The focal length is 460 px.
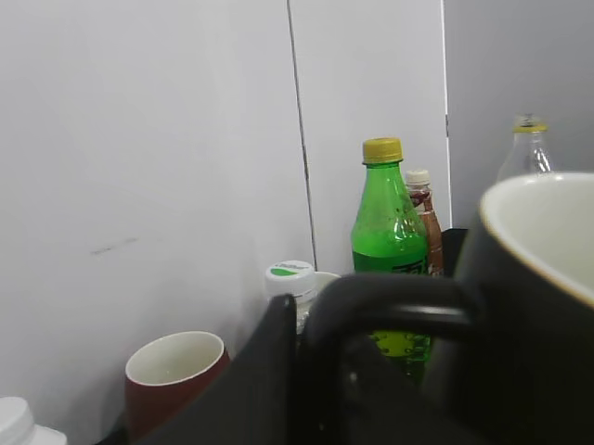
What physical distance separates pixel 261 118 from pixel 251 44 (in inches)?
3.23

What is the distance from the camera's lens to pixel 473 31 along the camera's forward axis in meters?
0.81

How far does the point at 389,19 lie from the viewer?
71.1 cm

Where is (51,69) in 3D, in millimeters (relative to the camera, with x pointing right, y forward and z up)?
(-197, 369, 110)

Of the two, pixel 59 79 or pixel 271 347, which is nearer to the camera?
pixel 271 347

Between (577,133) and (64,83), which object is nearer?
(64,83)

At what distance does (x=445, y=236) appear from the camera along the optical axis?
0.85 metres

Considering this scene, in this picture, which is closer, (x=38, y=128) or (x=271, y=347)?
(x=271, y=347)

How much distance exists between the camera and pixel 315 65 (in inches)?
23.32

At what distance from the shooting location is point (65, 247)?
38.7 cm

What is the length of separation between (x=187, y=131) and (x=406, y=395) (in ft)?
1.41

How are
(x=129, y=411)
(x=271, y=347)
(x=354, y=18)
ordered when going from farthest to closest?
(x=354, y=18)
(x=129, y=411)
(x=271, y=347)

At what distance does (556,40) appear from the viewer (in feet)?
2.40

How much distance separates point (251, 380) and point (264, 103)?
19.29 inches

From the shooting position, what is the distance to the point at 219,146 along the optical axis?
0.49 meters

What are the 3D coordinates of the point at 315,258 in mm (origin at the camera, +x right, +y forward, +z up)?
(24, 620, -70)

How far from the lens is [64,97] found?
1.241 feet

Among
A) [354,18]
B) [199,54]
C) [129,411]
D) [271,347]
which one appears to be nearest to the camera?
[271,347]

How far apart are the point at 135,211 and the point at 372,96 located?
0.41m

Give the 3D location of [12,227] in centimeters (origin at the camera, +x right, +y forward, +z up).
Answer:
(-22.1, 35.8, -1.6)

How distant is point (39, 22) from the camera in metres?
0.36

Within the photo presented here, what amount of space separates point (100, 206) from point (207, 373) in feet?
0.57

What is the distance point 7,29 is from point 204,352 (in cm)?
29.9
